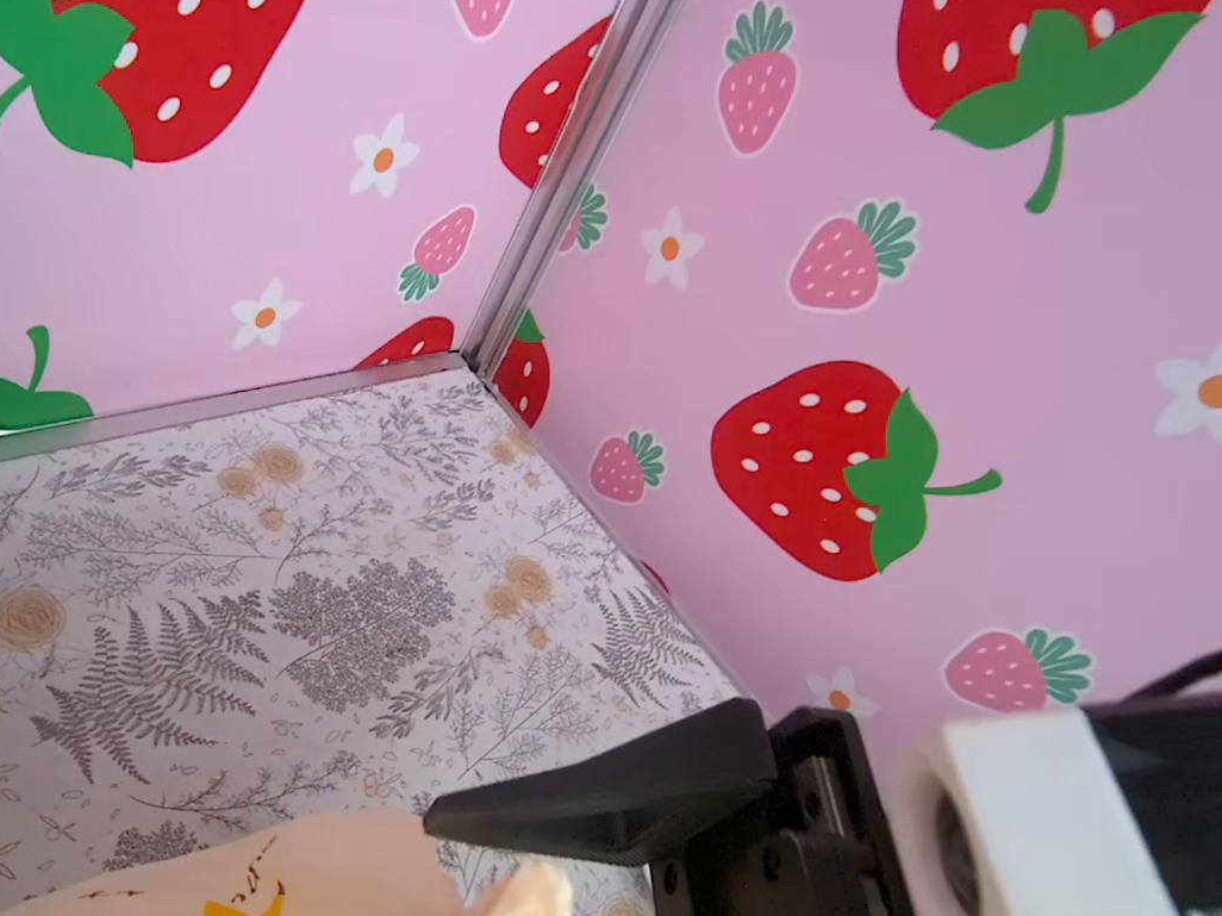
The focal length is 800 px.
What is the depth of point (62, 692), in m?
0.454
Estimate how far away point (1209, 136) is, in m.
0.453
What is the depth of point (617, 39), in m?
0.665
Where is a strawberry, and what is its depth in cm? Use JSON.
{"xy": [828, 452], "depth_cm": 65.3}
